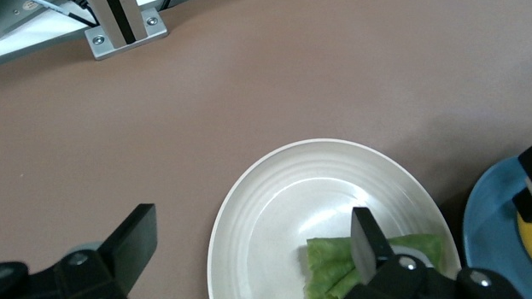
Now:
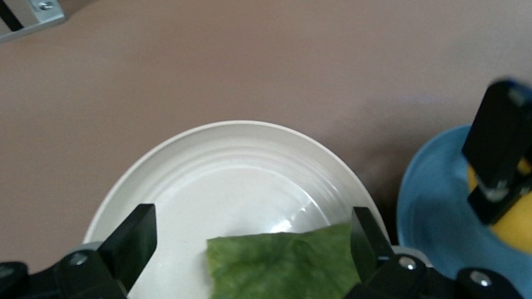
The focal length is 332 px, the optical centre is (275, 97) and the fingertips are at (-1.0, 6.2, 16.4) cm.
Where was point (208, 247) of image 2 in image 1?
[308, 246]
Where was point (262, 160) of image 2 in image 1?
[344, 173]
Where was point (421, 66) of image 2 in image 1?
[485, 89]
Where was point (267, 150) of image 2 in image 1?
[348, 165]
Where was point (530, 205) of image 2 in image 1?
out of view
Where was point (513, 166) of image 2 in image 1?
out of view
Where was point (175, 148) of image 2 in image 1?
[274, 159]
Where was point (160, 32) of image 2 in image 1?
[248, 50]
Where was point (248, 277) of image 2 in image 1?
[338, 272]
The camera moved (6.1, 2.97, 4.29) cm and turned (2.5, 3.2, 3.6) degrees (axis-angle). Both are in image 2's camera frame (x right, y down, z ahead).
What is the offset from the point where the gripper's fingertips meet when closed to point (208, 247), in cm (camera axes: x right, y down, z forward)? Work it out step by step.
Match in image 1: (308, 246)
Lens distortion: small
Corrected for the turn = (308, 246) rotated by (-2.5, -3.2, -3.6) degrees = (300, 261)
Parallax in x = 300 − 208 = 92 px
Pixels from centre = 300 − 275 = 25 px
Depth = (focal length × move right − pixels from centre × move ahead) ÷ parallax = (332 × 6.1 − 25 × 4.29) ÷ 92 = (2025.2 − 107.25) ÷ 92 = 1917.95 ÷ 92 = 20.8 cm
Right of the camera = (x − centre x) × depth ÷ focal length = (208 − 275) × 20.8 ÷ 332 = -4.2 cm
Down from the camera = (y − centre y) × depth ÷ focal length = (247 − 97) × 20.8 ÷ 332 = 9.4 cm
From the fingertips = (right, down, depth) − fingertips = (-4.2, 9.4, 20.8) − (-1.0, 6.2, 16.4) = (-3.2, 3.2, 4.4) cm
Between the fingers? no
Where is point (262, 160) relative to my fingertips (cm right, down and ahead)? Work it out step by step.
Match in image 1: (344, 173)
Lens distortion: small
Corrected for the turn = (344, 173) rotated by (-2.5, -3.2, -3.6) degrees = (331, 184)
Parallax in x = 331 − 262 = 69 px
Pixels from centre = 331 − 275 = 56 px
Depth = (focal length × move right − pixels from centre × move ahead) ÷ parallax = (332 × 6.1 − 56 × 4.29) ÷ 69 = (2025.2 − 240.24) ÷ 69 = 1784.96 ÷ 69 = 25.9 cm
Right of the camera = (x − centre x) × depth ÷ focal length = (262 − 275) × 25.9 ÷ 332 = -1.0 cm
Down from the camera = (y − centre y) × depth ÷ focal length = (160 − 97) × 25.9 ÷ 332 = 4.9 cm
From the fingertips = (right, down, depth) − fingertips = (-1.0, 4.9, 25.9) − (-1.0, 6.2, 16.4) = (0.0, -1.3, 9.5) cm
Between the fingers? no
